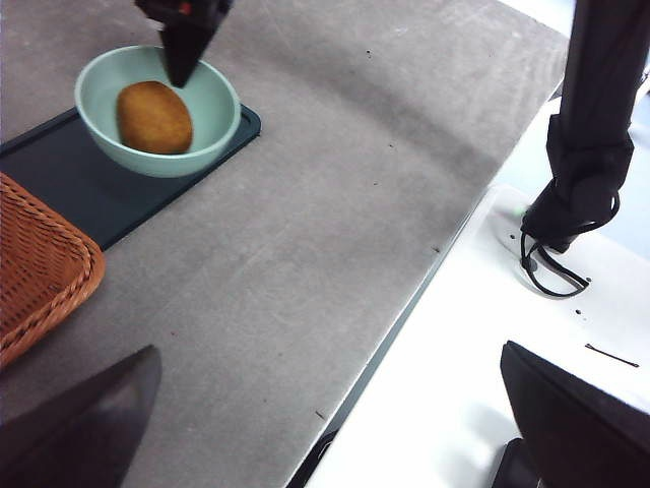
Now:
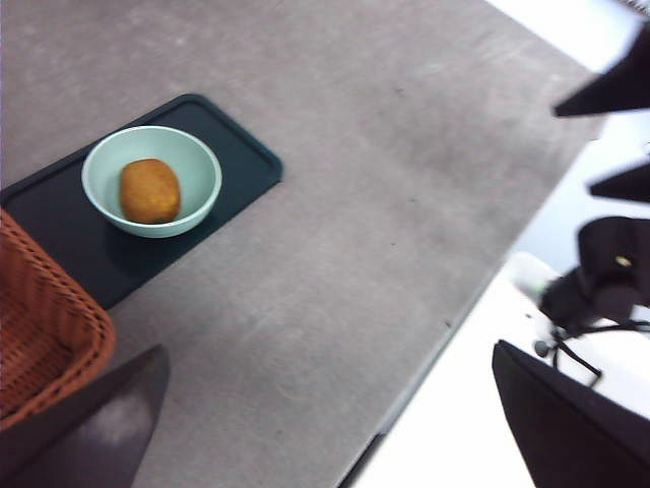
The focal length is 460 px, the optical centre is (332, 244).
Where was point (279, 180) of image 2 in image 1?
[258, 134]
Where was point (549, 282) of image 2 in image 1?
[528, 206]
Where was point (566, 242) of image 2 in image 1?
[543, 173]
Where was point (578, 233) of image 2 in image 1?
[550, 142]
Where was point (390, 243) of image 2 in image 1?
[372, 183]
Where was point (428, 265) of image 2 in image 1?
[411, 201]
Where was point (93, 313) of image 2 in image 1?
[82, 241]
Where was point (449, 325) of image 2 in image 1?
[437, 251]
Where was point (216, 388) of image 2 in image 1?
[213, 319]
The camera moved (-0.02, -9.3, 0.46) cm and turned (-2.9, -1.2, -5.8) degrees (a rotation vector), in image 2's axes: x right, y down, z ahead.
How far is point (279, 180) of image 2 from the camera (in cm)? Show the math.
In image 1: (258, 134)
Lens distortion: small
With the camera's turn undone = (258, 134) rotated by (2.9, 1.2, 5.8) degrees = (280, 103)
Shift in y = 103 − 180 = -77 px
Pixels from centre = 103 − 244 = -141 px
Depth = (focal length × move down − pixels from centre × move ahead) / shift = (460 × (-9.3) − (-141) × 0.46) / (-77) = (-4278 − (-64.86)) / (-77) = -4213.14 / (-77) = 54.7 cm
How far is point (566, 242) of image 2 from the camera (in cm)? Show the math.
In image 1: (543, 173)
Lens distortion: small
With the camera's turn undone = (543, 173) rotated by (2.9, 1.2, 5.8) degrees = (564, 171)
Shift in y = 171 − 242 = -71 px
Pixels from centre = 171 − 244 = -73 px
Depth = (focal length × move down − pixels from centre × move ahead) / shift = (460 × (-9.3) − (-73) × 0.46) / (-71) = (-4278 − (-33.58)) / (-71) = -4244.42 / (-71) = 59.8 cm
